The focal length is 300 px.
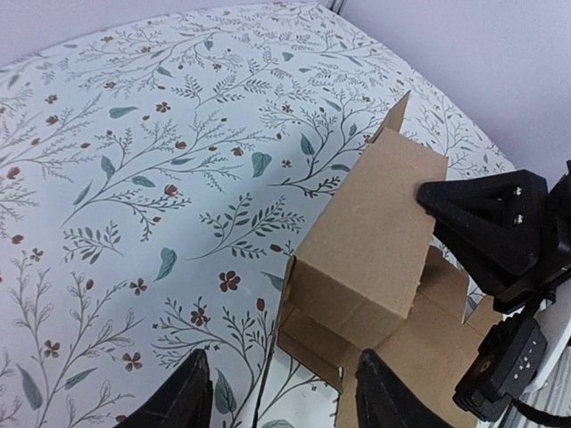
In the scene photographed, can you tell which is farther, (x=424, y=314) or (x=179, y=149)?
(x=179, y=149)

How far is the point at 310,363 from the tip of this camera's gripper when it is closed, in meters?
0.127

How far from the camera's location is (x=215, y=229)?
24.1 cm

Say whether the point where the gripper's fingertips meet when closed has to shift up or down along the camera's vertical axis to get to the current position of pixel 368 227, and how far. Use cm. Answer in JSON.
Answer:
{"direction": "up", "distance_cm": 4.3}

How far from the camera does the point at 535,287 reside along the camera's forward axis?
5.12 inches

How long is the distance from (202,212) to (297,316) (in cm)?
11.3

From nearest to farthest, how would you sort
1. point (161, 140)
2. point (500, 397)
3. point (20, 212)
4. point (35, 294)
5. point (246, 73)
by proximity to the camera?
point (500, 397)
point (35, 294)
point (20, 212)
point (161, 140)
point (246, 73)

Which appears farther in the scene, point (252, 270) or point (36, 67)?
point (36, 67)

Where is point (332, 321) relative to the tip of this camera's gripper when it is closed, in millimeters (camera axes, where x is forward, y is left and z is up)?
(64, -27, -9)

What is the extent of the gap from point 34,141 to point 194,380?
0.302 m

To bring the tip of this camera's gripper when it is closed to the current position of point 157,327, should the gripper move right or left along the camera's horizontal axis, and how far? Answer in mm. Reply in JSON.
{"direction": "left", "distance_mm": 88}

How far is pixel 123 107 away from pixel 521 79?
656mm

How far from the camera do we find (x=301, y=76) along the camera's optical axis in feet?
1.296

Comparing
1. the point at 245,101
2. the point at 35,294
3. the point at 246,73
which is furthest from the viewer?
the point at 246,73

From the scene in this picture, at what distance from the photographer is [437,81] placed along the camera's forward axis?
0.561 metres

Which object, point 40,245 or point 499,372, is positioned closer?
point 499,372

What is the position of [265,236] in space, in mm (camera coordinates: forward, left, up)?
(250, 14, -23)

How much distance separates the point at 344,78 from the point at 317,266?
37.2cm

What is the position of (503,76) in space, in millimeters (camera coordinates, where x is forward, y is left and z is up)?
(445, -428, 258)

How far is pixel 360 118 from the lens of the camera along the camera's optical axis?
37.9 cm

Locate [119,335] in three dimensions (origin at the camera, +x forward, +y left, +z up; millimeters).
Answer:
(178, 113, -88)

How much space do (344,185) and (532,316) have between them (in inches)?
5.05

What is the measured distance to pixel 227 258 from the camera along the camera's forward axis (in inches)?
9.12

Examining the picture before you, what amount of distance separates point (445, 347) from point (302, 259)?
19.6 centimetres

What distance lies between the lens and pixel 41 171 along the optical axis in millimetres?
220

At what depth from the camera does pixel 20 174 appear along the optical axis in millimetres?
211

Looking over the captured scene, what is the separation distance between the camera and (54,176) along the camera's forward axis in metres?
0.222
